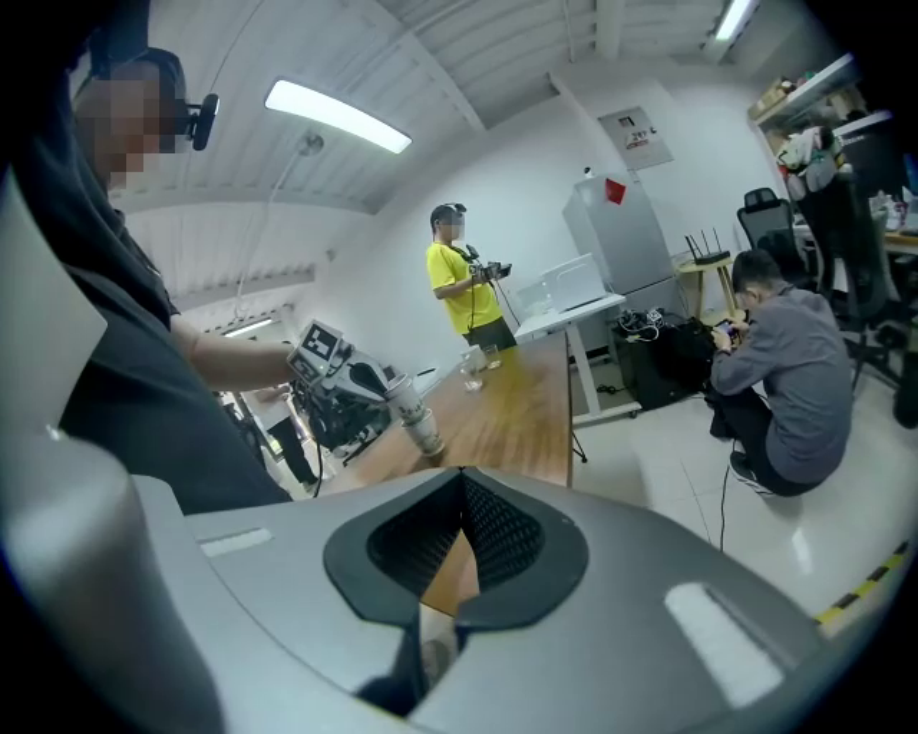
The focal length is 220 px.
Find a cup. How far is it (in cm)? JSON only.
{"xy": [403, 396], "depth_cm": 41.4}
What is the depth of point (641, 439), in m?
0.960
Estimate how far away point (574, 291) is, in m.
1.106
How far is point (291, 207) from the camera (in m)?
1.575
